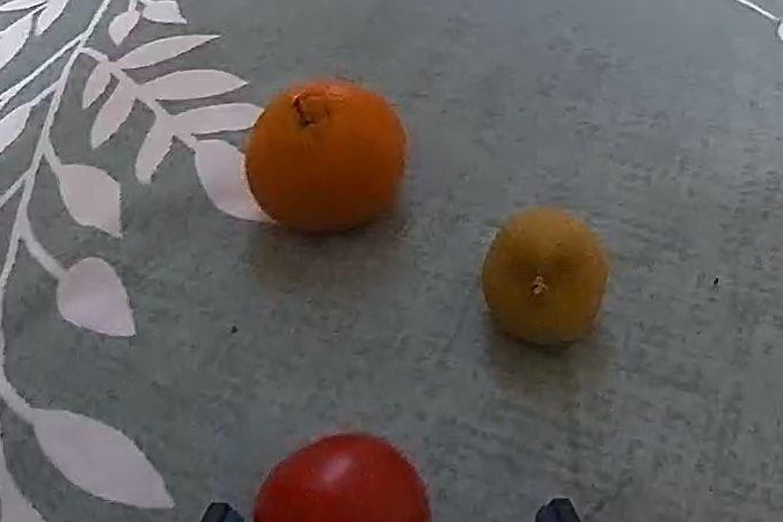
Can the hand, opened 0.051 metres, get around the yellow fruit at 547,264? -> Yes
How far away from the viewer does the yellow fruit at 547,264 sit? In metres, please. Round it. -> 0.14 metres
